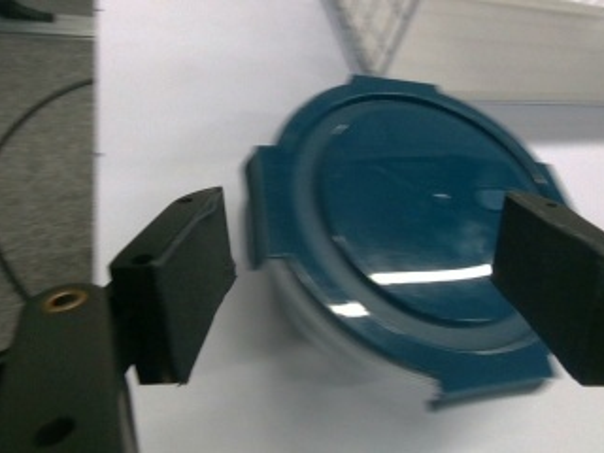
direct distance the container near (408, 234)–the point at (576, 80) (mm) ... 321
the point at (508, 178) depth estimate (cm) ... 19.0
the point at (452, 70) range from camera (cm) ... 31.4
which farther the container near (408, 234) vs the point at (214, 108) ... point at (214, 108)
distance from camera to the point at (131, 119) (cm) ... 23.7
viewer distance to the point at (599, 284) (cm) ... 7.1
